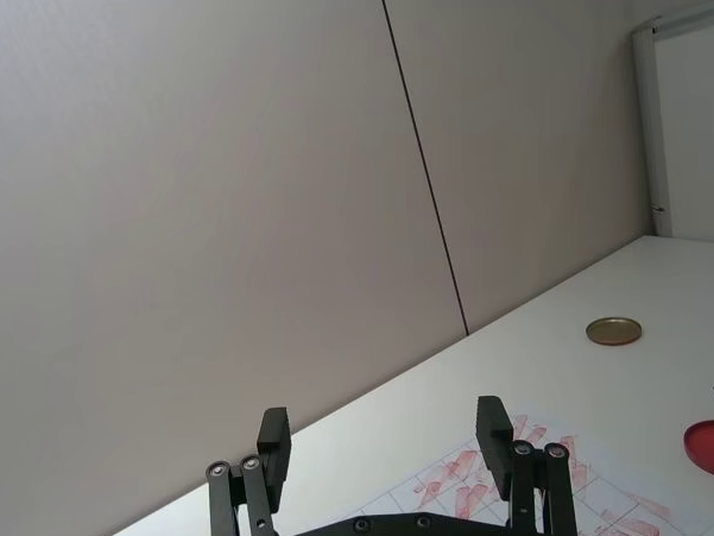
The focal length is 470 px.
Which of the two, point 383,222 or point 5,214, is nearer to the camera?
point 5,214

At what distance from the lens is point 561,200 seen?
759mm

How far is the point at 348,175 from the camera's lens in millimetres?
580

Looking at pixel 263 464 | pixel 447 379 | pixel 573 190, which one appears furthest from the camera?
pixel 573 190

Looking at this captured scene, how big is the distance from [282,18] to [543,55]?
412 mm

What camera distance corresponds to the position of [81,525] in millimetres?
495

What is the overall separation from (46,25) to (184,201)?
0.197 meters

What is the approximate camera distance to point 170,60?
1.548 feet

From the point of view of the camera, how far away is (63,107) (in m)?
0.437

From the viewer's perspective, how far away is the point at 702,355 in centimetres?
52.4

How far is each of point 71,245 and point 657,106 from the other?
87.9cm

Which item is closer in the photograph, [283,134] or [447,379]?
[283,134]

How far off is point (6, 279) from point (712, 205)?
0.972 m

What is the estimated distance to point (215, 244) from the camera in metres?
0.520

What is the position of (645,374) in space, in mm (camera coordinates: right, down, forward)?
(322, 119, 519)

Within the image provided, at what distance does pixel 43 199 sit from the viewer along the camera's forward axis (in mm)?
440

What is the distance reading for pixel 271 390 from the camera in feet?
1.883

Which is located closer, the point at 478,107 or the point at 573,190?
the point at 478,107

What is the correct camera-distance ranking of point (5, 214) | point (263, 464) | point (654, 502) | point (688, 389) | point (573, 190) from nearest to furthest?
point (263, 464) < point (654, 502) < point (5, 214) < point (688, 389) < point (573, 190)

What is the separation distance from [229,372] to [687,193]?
784 mm

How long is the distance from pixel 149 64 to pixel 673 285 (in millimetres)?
746

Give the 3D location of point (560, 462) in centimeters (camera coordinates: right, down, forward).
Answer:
(6.6, 6.3, 15.1)

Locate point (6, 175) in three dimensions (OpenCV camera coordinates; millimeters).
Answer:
(-321, -85, 424)
